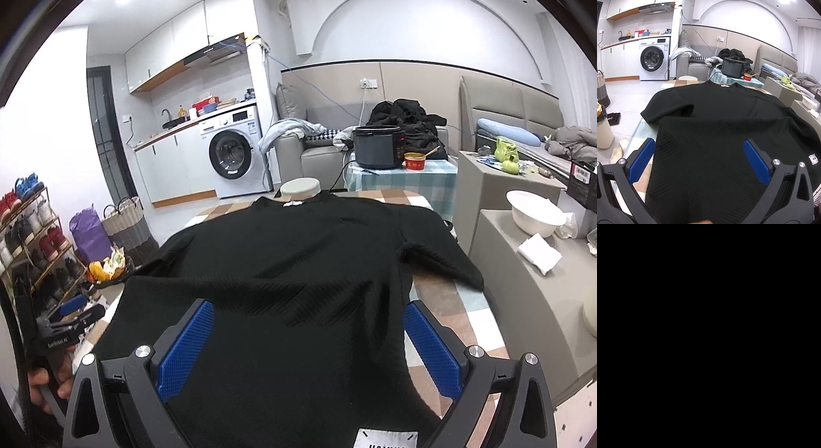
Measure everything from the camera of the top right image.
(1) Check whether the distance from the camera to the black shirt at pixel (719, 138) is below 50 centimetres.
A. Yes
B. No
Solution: A
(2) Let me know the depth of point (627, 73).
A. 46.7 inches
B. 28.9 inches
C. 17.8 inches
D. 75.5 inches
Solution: D
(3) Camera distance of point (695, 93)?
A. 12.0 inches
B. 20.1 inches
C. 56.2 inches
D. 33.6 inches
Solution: B
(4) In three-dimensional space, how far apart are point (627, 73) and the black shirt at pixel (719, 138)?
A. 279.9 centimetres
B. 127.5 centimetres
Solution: A
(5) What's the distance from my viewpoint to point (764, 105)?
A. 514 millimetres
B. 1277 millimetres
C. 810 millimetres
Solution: A
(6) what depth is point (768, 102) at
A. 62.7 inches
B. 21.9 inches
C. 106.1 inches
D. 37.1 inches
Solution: B
